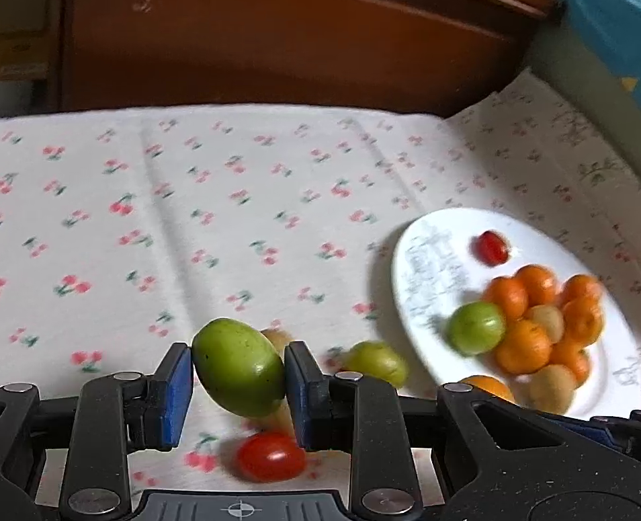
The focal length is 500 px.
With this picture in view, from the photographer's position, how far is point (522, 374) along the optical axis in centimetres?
27.0

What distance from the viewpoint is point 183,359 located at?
0.13 meters

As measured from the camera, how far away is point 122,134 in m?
0.32

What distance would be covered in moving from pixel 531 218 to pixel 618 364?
0.16 meters

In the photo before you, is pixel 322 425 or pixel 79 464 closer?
pixel 79 464

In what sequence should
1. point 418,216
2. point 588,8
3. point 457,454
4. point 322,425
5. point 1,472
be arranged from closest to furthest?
1. point 1,472
2. point 457,454
3. point 322,425
4. point 418,216
5. point 588,8

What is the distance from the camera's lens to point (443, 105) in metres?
0.49

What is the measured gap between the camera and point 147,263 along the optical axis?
0.836 ft

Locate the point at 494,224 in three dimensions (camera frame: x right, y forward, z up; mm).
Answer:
(135, 372, 26)

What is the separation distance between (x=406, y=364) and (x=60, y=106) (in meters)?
0.35

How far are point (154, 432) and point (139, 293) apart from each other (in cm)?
15.2

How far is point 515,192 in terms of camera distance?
0.44 metres

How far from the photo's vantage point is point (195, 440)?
19.9cm

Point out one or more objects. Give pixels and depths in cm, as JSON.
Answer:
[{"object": "cherry-print cloth", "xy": [80, 240], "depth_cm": 24.9}, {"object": "cherry tomato", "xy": [270, 456], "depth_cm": 18.9}]

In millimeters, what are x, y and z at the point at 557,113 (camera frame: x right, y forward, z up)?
(234, 434, 136)

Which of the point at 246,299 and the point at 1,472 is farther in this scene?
the point at 246,299

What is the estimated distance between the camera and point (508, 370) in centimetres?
27.4

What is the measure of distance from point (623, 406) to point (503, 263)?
13.4 cm
